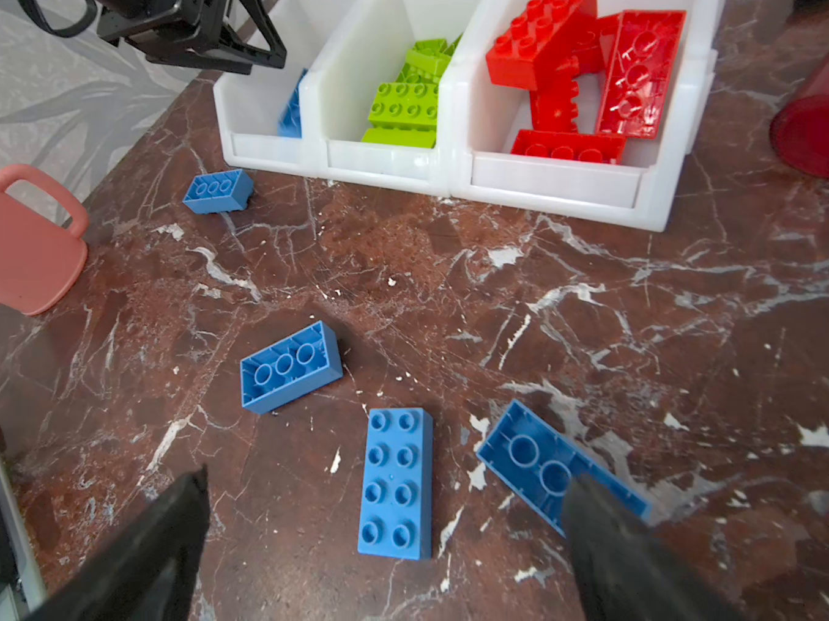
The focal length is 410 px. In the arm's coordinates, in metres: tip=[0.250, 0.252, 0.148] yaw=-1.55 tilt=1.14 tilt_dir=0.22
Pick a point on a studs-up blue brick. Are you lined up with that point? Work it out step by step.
Studs-up blue brick: at (396, 481)
Spot straight below the gripper: (489, 535)
Error right in the image ~ -0.040 m
Error up in the image ~ 0.022 m
Image right, in the arm's axes = (cos(yaw), sin(yaw)) = (cos(-1.55), sin(-1.55)) = (0.021, -1.000)
Image up, in the arm's axes = (-sin(yaw), cos(yaw)) = (1.000, 0.021)
Move = error right * image right + error up * image up = -0.040 * (0.021, -1.000) + 0.022 * (1.000, 0.021) = (0.021, 0.040) m
Target = tip + move = (0.250, 0.252) + (0.021, 0.040) = (0.271, 0.292) m
Distance to move = sqrt(0.021**2 + 0.040**2) = 0.045 m
Lined up (within 0.02 m)? 0.045 >= 0.02, so no
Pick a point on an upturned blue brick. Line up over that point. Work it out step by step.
Upturned blue brick: at (545, 459)
Spot straight below the gripper: (489, 535)
Error right in the image ~ 0.033 m
Error up in the image ~ 0.025 m
Image right, in the arm's axes = (cos(yaw), sin(yaw)) = (cos(-1.55), sin(-1.55)) = (0.021, -1.000)
Image up, in the arm's axes = (-sin(yaw), cos(yaw)) = (1.000, 0.021)
Move = error right * image right + error up * image up = 0.033 * (0.021, -1.000) + 0.025 * (1.000, 0.021) = (0.026, -0.032) m
Target = tip + move = (0.250, 0.252) + (0.026, -0.032) = (0.276, 0.220) m
Distance to move = sqrt(0.026**2 + (-0.032)**2) = 0.041 m
Lined up before the move (within 0.02 m)? 0.041 >= 0.02, so no
